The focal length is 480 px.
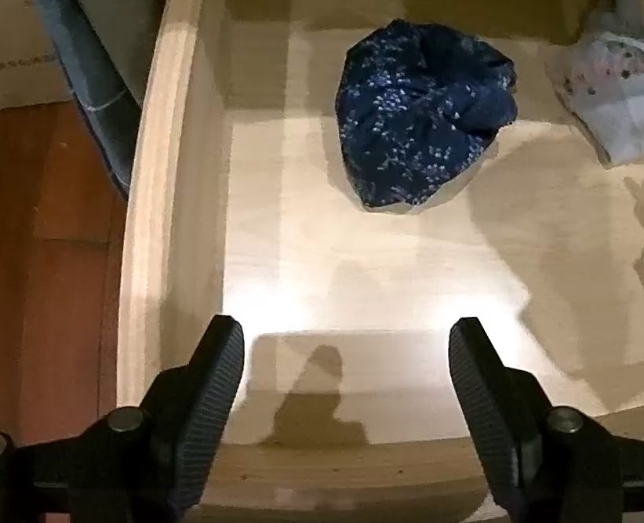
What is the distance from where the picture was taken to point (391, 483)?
0.14 meters

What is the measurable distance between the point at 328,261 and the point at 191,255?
0.231 ft

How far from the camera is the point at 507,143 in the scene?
0.23 metres

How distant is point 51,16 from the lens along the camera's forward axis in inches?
5.53

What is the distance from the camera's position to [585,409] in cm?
20.9

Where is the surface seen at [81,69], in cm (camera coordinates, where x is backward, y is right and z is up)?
(-18.0, -10.6, 8.0)

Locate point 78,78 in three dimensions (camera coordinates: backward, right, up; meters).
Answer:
(-0.187, -0.111, 0.079)

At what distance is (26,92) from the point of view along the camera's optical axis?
54.4 centimetres

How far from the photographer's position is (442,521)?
130 millimetres

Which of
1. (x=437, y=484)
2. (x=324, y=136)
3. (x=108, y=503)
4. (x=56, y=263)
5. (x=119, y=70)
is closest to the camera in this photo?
(x=108, y=503)

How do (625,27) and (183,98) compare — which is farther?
(625,27)

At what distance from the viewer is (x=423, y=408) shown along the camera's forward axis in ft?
0.69

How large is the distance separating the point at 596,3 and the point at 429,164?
20.0cm

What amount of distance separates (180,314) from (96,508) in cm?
10.5

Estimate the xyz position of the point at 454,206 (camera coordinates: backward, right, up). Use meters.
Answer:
(-0.227, 0.064, 0.026)

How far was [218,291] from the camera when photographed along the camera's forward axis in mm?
214

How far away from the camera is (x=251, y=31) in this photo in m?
0.24

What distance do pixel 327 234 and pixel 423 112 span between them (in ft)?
0.23

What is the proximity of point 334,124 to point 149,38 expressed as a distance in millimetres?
100

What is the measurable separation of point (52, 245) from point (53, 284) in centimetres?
5.0

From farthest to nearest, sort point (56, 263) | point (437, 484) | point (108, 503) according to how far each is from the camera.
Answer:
point (56, 263), point (437, 484), point (108, 503)

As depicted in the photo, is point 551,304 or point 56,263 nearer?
point 551,304

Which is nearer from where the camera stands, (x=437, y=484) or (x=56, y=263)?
(x=437, y=484)
